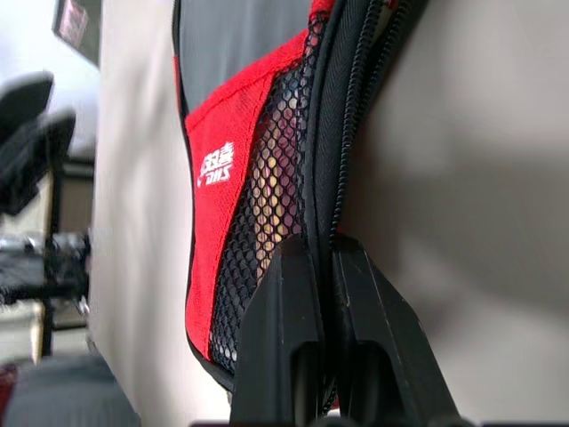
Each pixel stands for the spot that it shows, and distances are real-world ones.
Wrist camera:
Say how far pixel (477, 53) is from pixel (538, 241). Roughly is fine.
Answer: 2 inches
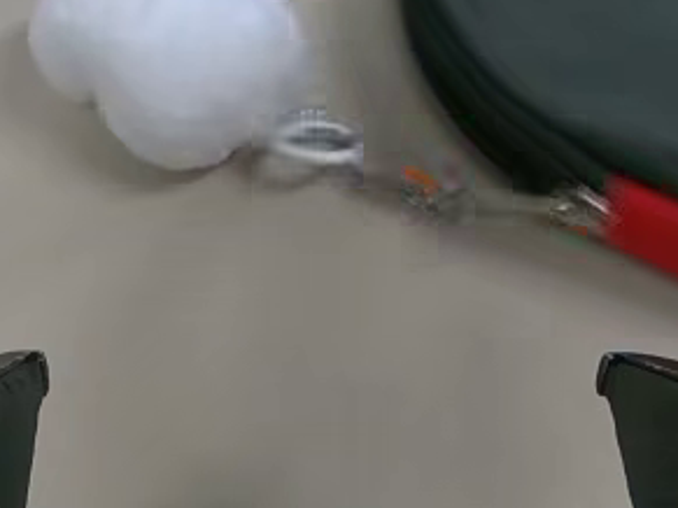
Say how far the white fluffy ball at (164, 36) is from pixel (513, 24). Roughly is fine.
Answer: 3 inches
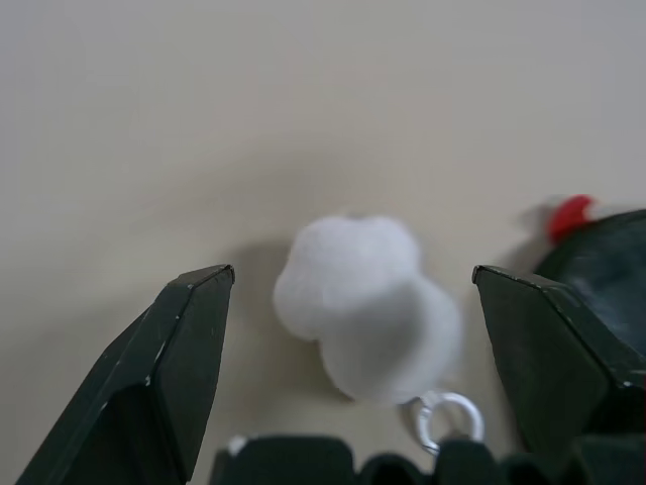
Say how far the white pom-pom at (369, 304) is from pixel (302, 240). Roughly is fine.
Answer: 1 inch
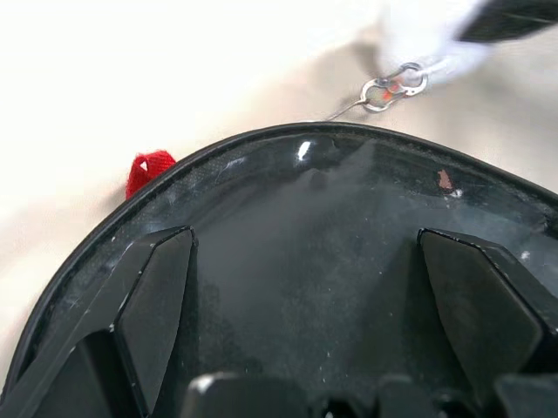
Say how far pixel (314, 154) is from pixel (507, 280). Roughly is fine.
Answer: 3 inches
